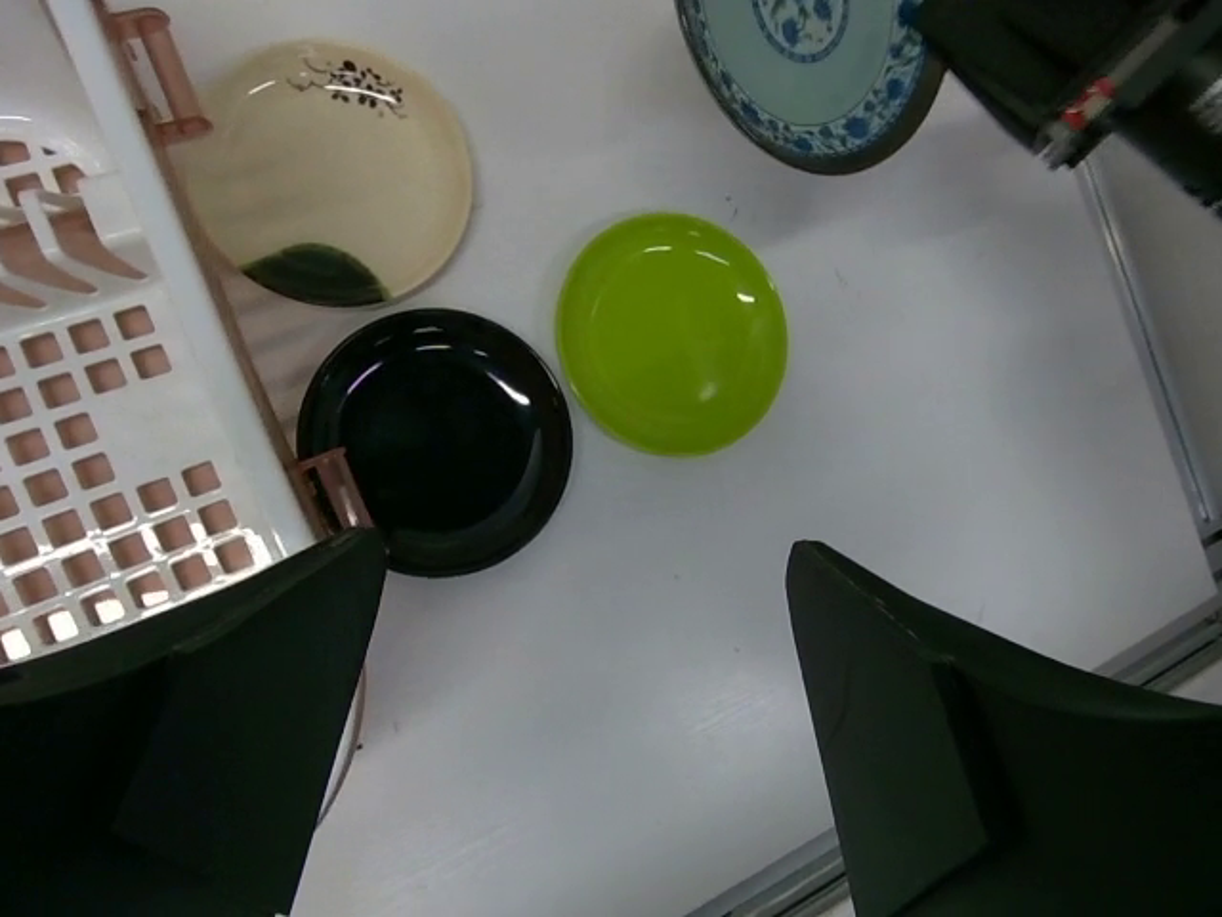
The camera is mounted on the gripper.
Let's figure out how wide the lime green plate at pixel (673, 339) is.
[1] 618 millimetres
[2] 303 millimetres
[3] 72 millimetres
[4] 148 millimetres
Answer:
[4]
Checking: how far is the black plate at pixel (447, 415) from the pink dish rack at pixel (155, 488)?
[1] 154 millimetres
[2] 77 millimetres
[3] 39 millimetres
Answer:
[1]
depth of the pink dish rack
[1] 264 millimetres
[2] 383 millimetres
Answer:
[2]
